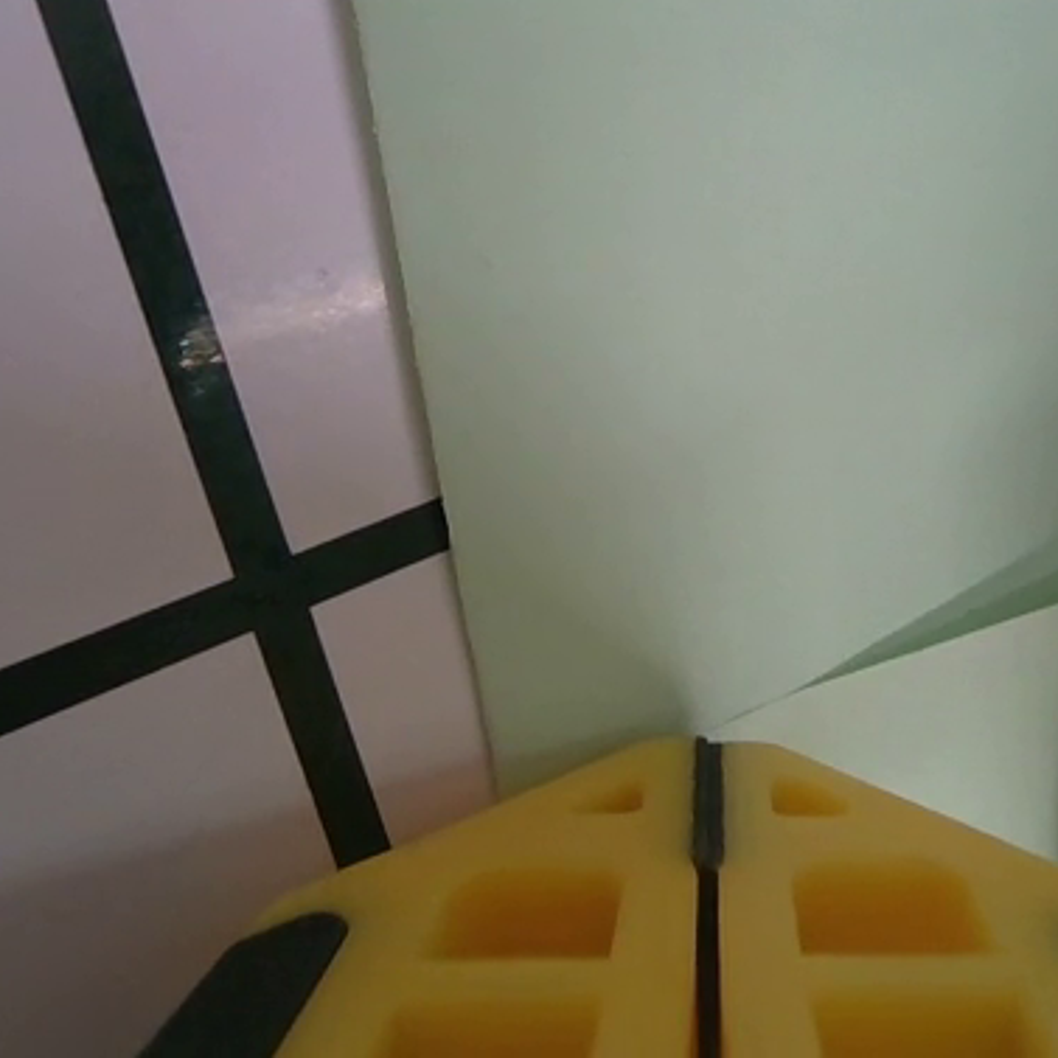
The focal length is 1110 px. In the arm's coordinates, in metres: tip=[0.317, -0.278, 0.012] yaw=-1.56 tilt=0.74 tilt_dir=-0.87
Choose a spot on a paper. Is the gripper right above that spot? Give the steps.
Paper: pixel (759, 18)
Going straight down, the gripper lands at: (687, 782)
Gap right in the picture ≈ 0.006 m
Gap up in the picture ≈ 0.067 m
Picture right, in the arm's axes = (cos(yaw), sin(yaw)) = (cos(-1.56), sin(-1.56)) = (0.011, -1.000)
Picture up, in the arm's axes = (-sin(yaw), cos(yaw)) = (1.000, 0.011)
Move = gap right · picture right + gap up · picture up = 0.006 · (0.011, -1.000) + 0.067 · (1.000, 0.011) = (0.067, -0.005) m
New position = tip + move = (0.317, -0.278) + (0.067, -0.005) = (0.384, -0.283) m
Length of the move = √(0.067² + (-0.005)²) = 0.067 m
Lined up (within 0.02 m)? 0.067 ≥ 0.02, so no
